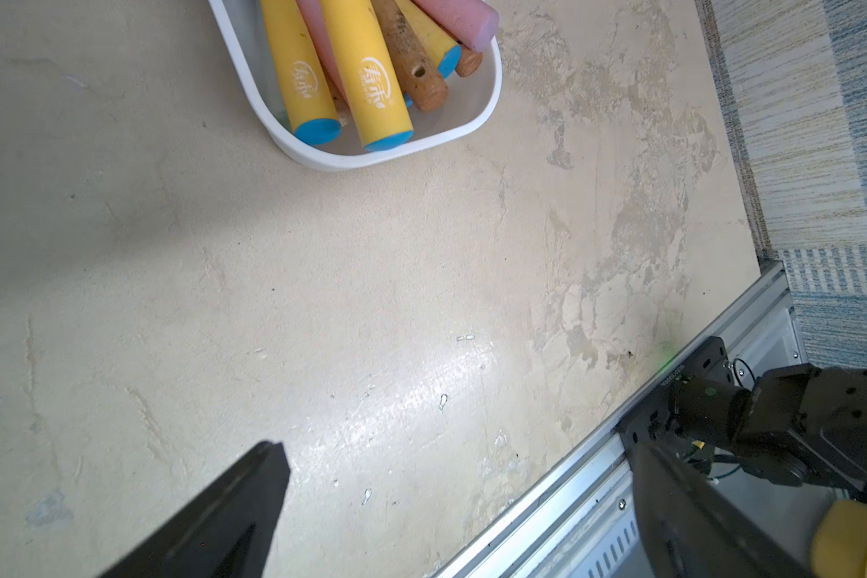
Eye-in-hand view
Must the jaws be moved left so they line up with the wooden handle at pixel (422,83)?
Answer: Yes
What is the remaining forward travel for the fingers to reach the white storage box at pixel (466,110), in centimeters?
Answer: Approximately 20.9 centimeters
How far do I need to slide sideways to line up with the white storage box, in centimeters?
Answer: Right: 0.3 centimeters
Identify whether the end effector should move up or down in the wrist image to point at the white storage box.
Answer: Up
